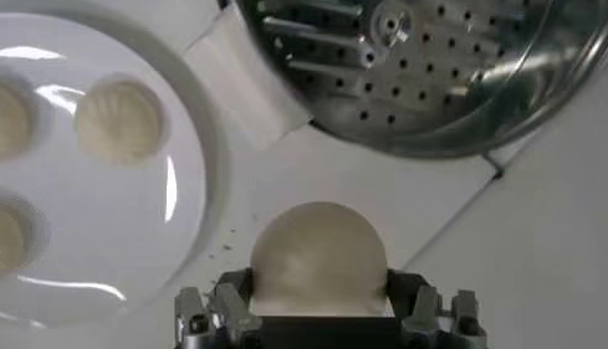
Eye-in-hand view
**Can you measure pixel (26, 216) to the steamer at (433, 39)?**
43.3 cm.

**Can you measure pixel (572, 19) to pixel (377, 250)?**
23.8 cm.

**Can you measure pixel (300, 3) to pixel (460, 73)?**
14.7 cm.

**Can you measure pixel (274, 287) to pixel (572, 118)?**
52.1 cm.

**Less than 20 cm from the camera: is that where the steamer at (433, 39) is?**
No.

**Which is nearer to the camera, would you say: pixel (377, 250) or pixel (460, 73)?**
Pixel (377, 250).

